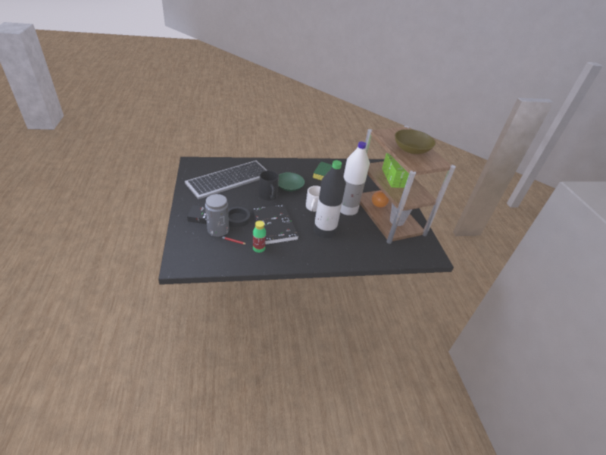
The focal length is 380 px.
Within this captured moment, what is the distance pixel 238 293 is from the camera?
206.7 centimetres

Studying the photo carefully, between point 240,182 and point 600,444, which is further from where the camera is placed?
point 240,182

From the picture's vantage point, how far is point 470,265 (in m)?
2.414

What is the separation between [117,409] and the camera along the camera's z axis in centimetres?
156.0

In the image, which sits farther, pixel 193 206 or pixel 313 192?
pixel 313 192

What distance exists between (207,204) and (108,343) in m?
0.956

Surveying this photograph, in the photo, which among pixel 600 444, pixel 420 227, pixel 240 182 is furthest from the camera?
pixel 240 182

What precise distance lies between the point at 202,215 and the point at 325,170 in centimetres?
62.5

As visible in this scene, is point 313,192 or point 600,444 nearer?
point 600,444

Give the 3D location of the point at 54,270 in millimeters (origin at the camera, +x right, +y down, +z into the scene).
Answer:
(-1345, 231, 2059)

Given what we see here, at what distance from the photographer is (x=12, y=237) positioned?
86.77 inches

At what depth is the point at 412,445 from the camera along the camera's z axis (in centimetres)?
157.1

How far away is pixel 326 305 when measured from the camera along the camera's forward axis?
206.1 centimetres

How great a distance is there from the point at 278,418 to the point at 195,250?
809 mm

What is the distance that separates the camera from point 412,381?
178.1 cm

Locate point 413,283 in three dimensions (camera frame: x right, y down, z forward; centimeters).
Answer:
(65.1, 32.9, 224.9)

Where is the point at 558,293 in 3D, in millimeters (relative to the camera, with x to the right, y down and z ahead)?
(841, 216, 1253)

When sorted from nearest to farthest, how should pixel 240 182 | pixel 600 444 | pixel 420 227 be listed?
pixel 600 444 < pixel 420 227 < pixel 240 182

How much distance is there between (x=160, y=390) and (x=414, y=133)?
1.487 m

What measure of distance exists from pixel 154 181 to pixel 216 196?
158.5cm

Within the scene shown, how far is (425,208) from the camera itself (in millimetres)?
2818

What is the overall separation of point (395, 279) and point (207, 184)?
1.243 m

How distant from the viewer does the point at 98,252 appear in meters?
2.186
